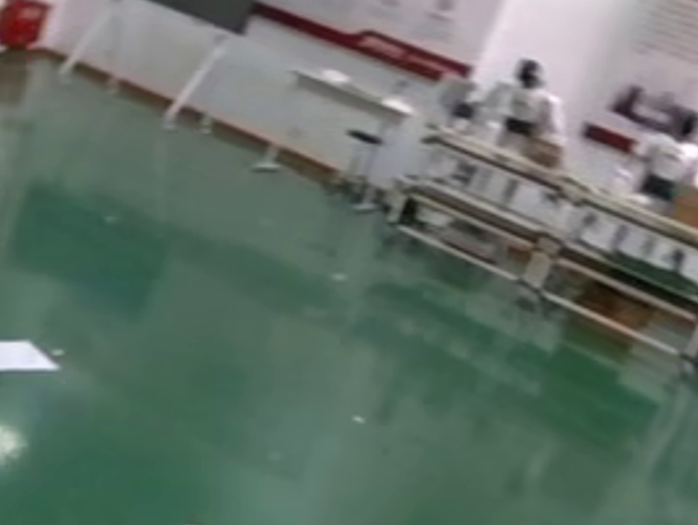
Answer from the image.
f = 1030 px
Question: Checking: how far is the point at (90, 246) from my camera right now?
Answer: Somewhere near 433.9 cm.

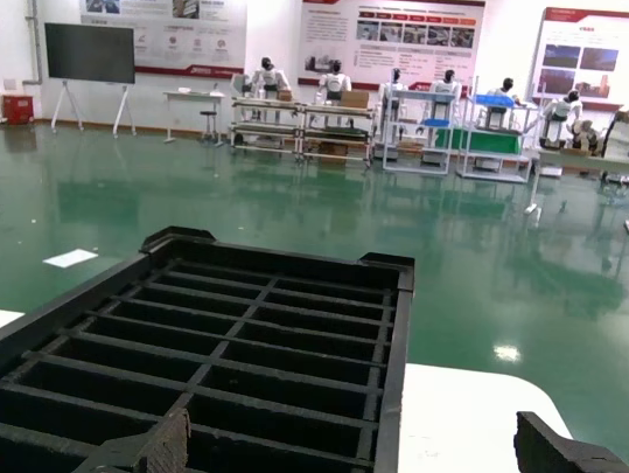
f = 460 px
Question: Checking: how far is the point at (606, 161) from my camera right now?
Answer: Somewhere near 440.2 cm.

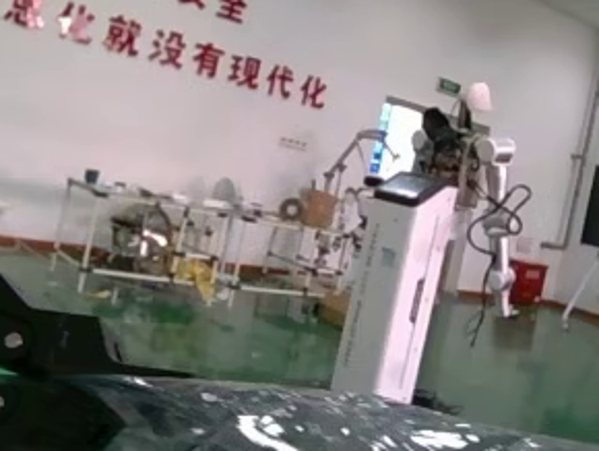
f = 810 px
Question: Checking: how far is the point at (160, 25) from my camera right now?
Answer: Somewhere near 613.6 cm.

